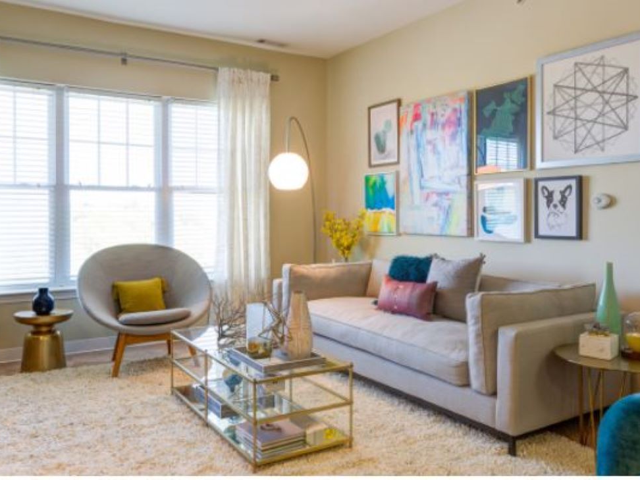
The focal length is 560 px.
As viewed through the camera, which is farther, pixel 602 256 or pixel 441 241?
pixel 441 241

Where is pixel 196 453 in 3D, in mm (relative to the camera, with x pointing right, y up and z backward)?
(-571, -986, -2589)

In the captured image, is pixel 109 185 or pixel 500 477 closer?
pixel 500 477

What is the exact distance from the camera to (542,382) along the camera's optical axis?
105 inches

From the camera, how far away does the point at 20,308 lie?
4.33 meters

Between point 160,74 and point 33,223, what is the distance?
1635 mm

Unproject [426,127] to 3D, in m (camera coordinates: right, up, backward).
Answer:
(0.85, 0.90, -4.51)

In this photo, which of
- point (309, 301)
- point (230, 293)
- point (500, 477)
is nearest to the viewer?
point (500, 477)

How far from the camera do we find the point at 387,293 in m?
3.76

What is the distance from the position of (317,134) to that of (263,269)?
152cm

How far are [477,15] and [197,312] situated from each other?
2.96 meters

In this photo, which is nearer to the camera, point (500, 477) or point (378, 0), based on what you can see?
point (500, 477)

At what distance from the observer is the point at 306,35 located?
5.01 meters

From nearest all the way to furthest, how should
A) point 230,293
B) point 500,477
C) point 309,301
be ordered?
point 500,477 < point 309,301 < point 230,293

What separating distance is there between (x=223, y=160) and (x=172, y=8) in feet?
4.33

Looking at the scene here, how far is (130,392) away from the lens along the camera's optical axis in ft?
11.4

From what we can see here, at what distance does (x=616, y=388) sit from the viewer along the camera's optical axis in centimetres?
302

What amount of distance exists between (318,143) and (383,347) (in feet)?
9.78

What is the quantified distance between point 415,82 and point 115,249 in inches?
109

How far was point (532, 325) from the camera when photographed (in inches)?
104

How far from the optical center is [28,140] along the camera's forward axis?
4352 millimetres

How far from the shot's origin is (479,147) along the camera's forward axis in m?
4.09

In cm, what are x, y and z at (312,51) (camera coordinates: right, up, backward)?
(-7, 184, -548)
